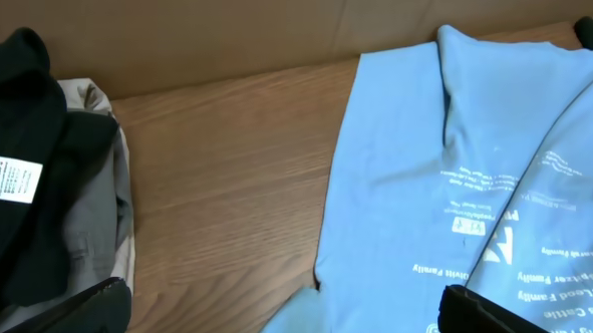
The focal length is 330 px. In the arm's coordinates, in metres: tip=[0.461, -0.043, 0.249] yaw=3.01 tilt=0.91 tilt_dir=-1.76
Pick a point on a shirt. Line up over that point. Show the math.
Shirt: pixel (286, 331)
Where the gripper would land: (265, 326)
Gap right in the image ≈ 0.021 m
Gap up in the image ≈ -0.004 m
Image right, in the arm's axes = (cos(yaw), sin(yaw)) = (cos(3.01), sin(3.01)) = (-0.991, 0.131)
Image up, in the arm's axes = (-sin(yaw), cos(yaw)) = (-0.131, -0.991)
Move = gap right * image right + gap up * image up = 0.021 * (-0.991, 0.131) + (-0.004) * (-0.131, -0.991) = (-0.020, 0.007) m
Goal = tip + move = (0.461, -0.043) + (-0.020, 0.007) = (0.441, -0.036) m
Length of the move = sqrt((-0.020)^2 + 0.007^2) = 0.021 m
Lined up to begin with (within 0.02 m)? 0.021 >= 0.02, so no
